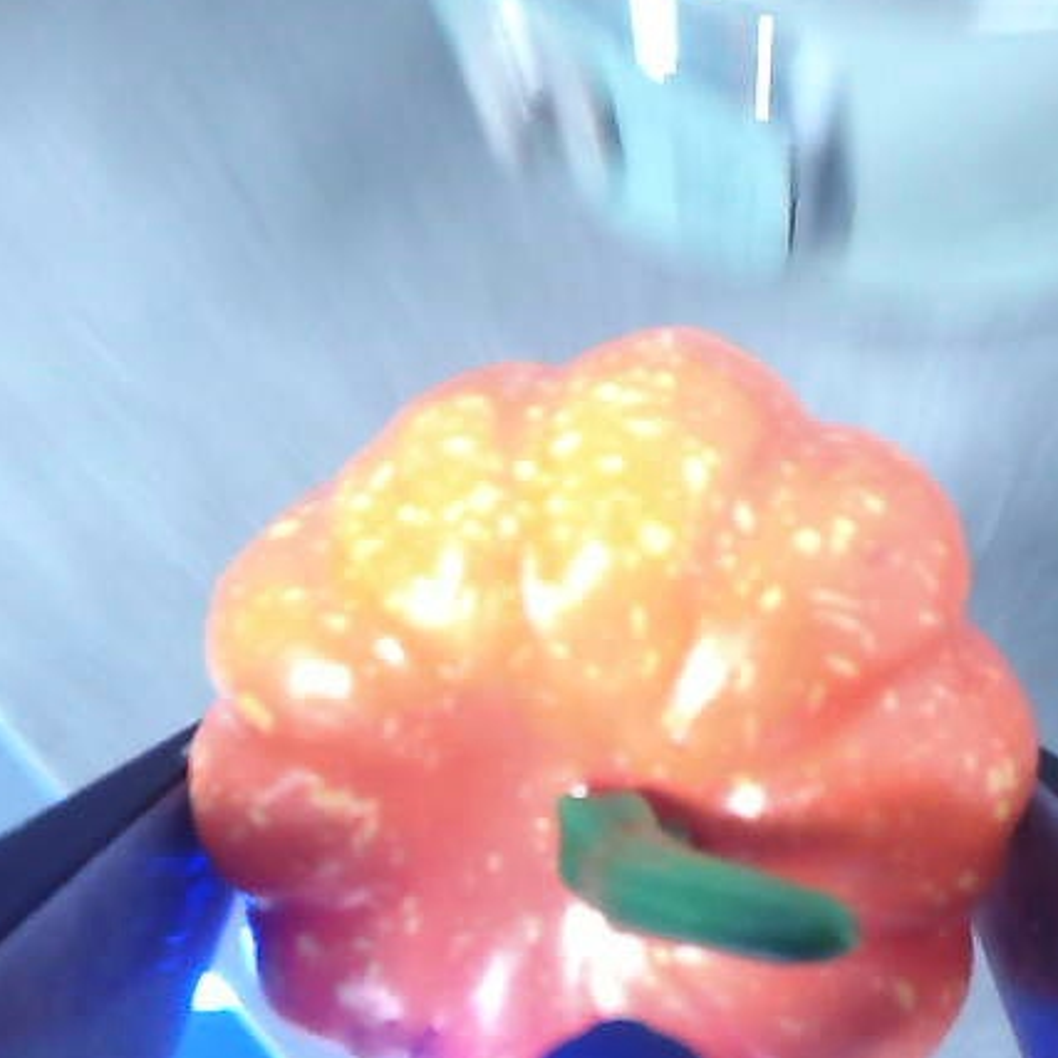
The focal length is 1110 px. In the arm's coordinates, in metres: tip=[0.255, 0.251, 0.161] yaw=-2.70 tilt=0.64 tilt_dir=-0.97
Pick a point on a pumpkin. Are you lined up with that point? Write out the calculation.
Pumpkin: at (623, 719)
Going straight down, the gripper lands at: (600, 732)
Gap right in the picture ≈ 0.007 m
Gap up in the picture ≈ -0.002 m
Picture right, in the arm's axes = (cos(yaw), sin(yaw)) = (cos(-2.70), sin(-2.70)) = (-0.904, -0.427)
Picture up, in the arm's axes = (-sin(yaw), cos(yaw)) = (0.427, -0.904)
Move = gap right · picture right + gap up · picture up = 0.007 · (-0.904, -0.427) + (-0.002) · (0.427, -0.904) = (-0.007, -0.001) m
New position = tip + move = (0.255, 0.251) + (-0.007, -0.001) = (0.248, 0.250) m
Length of the move = √((-0.007)² + (-0.001)²) = 0.007 m
Lined up (within 0.02 m)? 0.007 < 0.02, so yes
